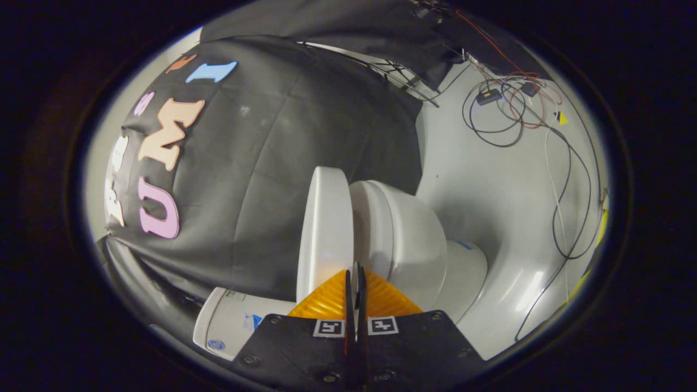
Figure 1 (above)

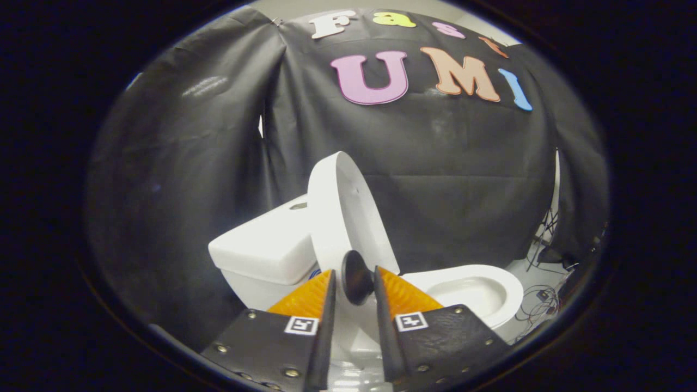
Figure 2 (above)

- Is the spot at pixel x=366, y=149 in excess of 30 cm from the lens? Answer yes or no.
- yes
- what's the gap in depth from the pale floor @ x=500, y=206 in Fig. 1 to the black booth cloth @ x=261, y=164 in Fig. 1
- 20.9 cm
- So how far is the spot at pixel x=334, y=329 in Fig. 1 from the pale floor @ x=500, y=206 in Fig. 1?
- 55.2 cm
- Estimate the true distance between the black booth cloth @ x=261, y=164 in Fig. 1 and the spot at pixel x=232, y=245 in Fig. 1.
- 41.1 cm
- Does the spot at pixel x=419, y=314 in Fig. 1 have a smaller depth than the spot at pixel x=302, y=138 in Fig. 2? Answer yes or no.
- yes
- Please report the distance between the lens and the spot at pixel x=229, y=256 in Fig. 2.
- 14.0 cm
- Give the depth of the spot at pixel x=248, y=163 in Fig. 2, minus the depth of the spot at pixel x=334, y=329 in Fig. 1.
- 51.0 cm
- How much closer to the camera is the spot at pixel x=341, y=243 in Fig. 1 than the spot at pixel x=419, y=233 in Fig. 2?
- 56.4 cm
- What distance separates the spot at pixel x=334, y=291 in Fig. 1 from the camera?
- 10.4 cm
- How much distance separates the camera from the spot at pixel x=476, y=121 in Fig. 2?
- 53.7 cm
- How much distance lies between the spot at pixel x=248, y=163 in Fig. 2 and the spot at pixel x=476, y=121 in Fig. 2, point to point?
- 94.0 cm
